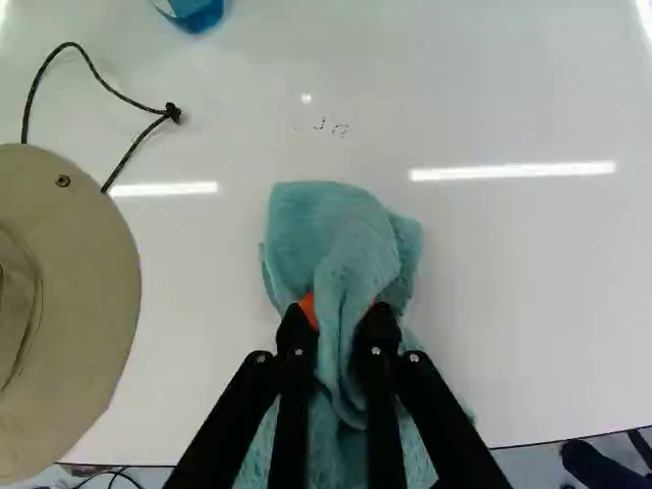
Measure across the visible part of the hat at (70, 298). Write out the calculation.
Actual span: about 27.4 cm
Endpoints: (70, 162), (70, 448)
Span in pixels = 448 - 162 = 286 px
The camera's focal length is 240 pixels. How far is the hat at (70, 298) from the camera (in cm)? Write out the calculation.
Depth = focal length * actual span / span in pixels = 240 * 27.4 / 286 = 23.0 cm
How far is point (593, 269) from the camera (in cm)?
22.0
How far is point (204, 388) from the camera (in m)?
0.21
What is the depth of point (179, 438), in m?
0.21
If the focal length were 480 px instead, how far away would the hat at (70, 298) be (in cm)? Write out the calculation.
Depth = focal length * actual span / span in pixels = 480 * 27.4 / 286 = 46.0 cm
